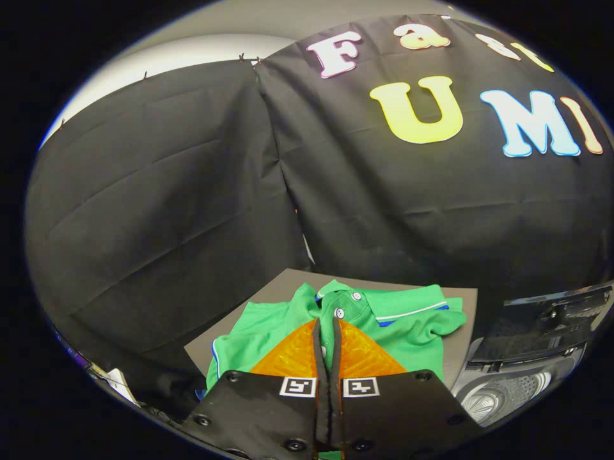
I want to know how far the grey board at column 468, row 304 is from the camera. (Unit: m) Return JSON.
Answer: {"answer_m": 0.204}
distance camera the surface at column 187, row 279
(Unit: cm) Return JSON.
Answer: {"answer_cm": 66.5}
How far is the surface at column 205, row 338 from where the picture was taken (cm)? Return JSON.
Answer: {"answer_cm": 29.5}
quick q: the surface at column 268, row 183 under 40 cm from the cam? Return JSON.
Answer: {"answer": false}
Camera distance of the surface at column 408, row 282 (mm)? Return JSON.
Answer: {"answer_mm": 860}
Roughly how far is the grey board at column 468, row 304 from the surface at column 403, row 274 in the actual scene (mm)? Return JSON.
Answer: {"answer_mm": 700}
